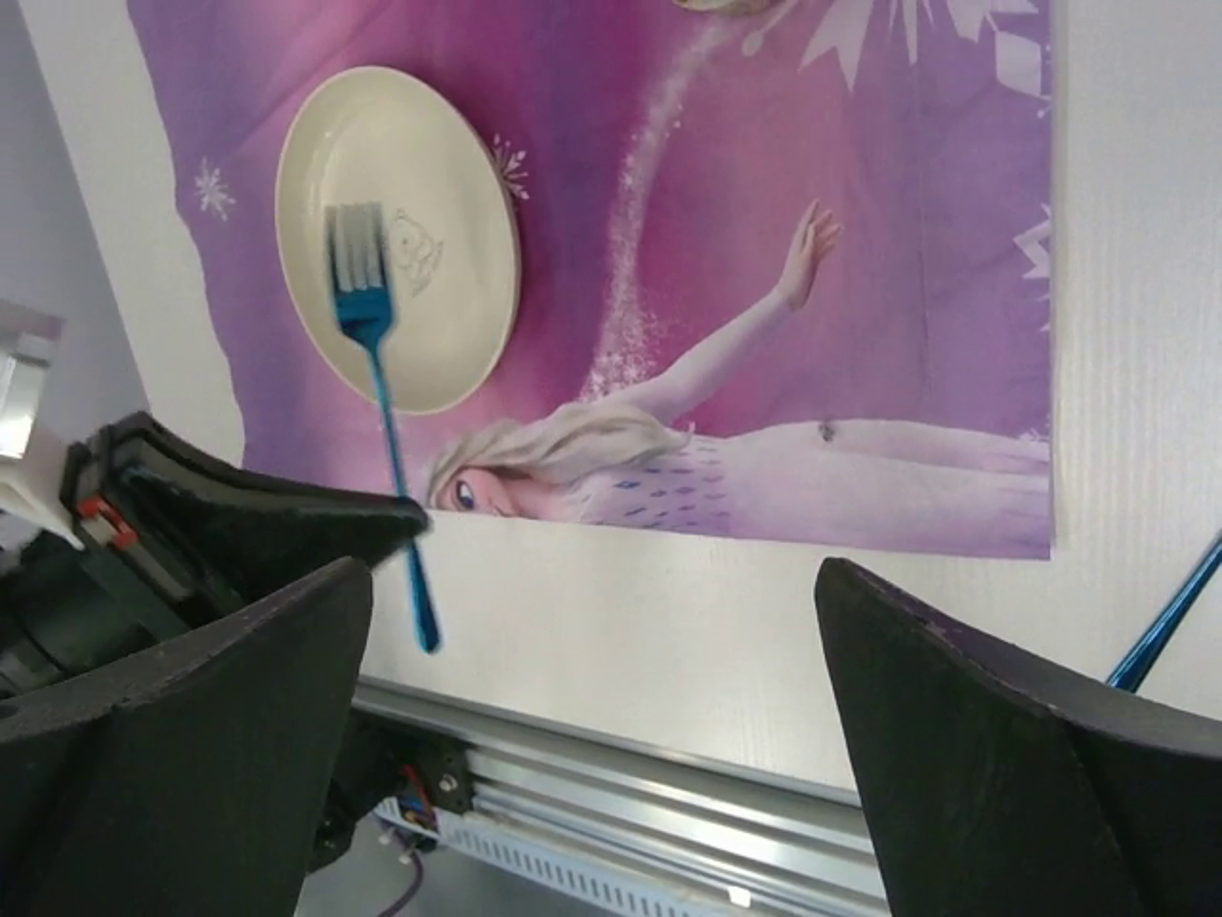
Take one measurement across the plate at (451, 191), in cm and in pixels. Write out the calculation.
Physical span ≈ 19.9 cm
Edge pixels: (363, 68), (432, 411)
Span in pixels = sqrt((432 - 363)^2 + (411 - 68)^2) = 350 px
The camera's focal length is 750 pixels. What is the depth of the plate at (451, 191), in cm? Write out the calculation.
Distance = focal length * physical span / span in pixels = 750 * 19.9 / 350 = 42.6 cm
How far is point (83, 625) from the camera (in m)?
0.26
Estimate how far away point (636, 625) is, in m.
0.46
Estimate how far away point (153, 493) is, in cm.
26.4
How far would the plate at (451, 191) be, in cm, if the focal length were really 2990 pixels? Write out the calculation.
Distance = focal length * physical span / span in pixels = 2990 * 19.9 / 350 = 170.0 cm
